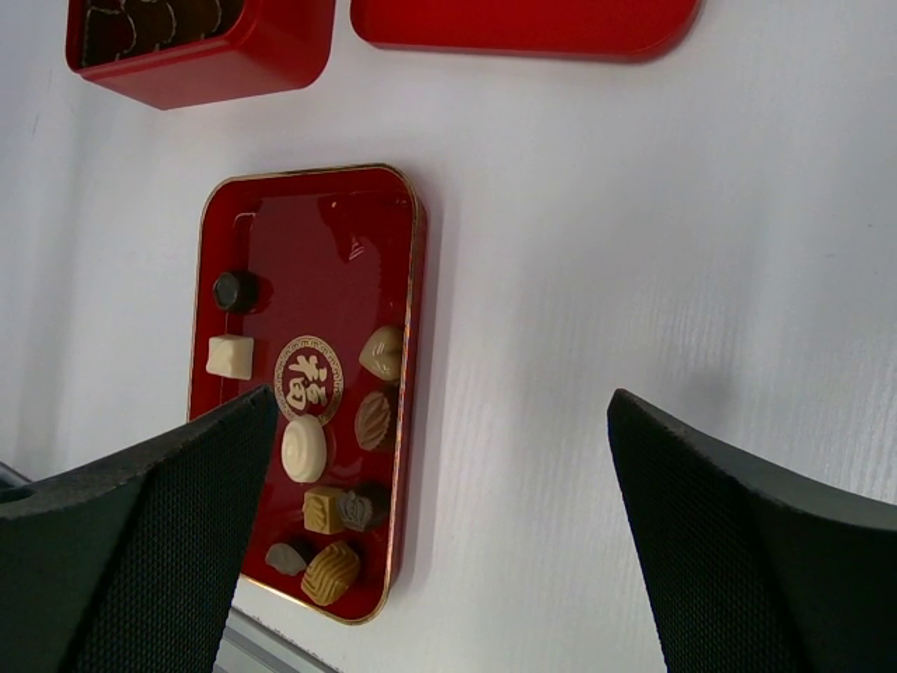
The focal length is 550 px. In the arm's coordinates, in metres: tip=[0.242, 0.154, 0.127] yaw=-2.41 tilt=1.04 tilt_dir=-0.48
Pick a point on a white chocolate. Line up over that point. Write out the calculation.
White chocolate: at (229, 351)
Going straight down, the gripper lands at: (574, 391)
Error right in the picture ≈ -0.214 m
Error up in the picture ≈ 0.021 m
Picture right, in the arm's axes = (cos(yaw), sin(yaw)) = (cos(-2.41), sin(-2.41)) = (-0.744, -0.668)
Picture up, in the arm's axes = (-sin(yaw), cos(yaw)) = (0.668, -0.744)
Move = error right * picture right + error up * picture up = -0.214 * (-0.744, -0.668) + 0.021 * (0.668, -0.744) = (0.173, 0.127) m
Goal = tip + move = (0.242, 0.154) + (0.173, 0.127) = (0.415, 0.281) m
Length of the move = sqrt(0.173^2 + 0.127^2) = 0.215 m
Lined up before moving (within 0.02 m)? 0.215 >= 0.02, so no
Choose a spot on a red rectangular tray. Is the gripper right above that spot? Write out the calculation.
Red rectangular tray: at (275, 49)
Going straight down, the gripper lands at: (574, 391)
Error right in the picture ≈ -0.152 m
Error up in the picture ≈ 0.184 m
Picture right, in the arm's axes = (cos(yaw), sin(yaw)) = (cos(-2.41), sin(-2.41)) = (-0.744, -0.668)
Picture up, in the arm's axes = (-sin(yaw), cos(yaw)) = (0.668, -0.744)
Move = error right * picture right + error up * picture up = -0.152 * (-0.744, -0.668) + 0.184 * (0.668, -0.744) = (0.236, -0.035) m
Goal = tip + move = (0.242, 0.154) + (0.236, -0.035) = (0.478, 0.119) m
Length of the move = sqrt(0.236^2 + (-0.035)^2) = 0.239 m
Lined up (within 0.02 m)? 0.239 >= 0.02, so no
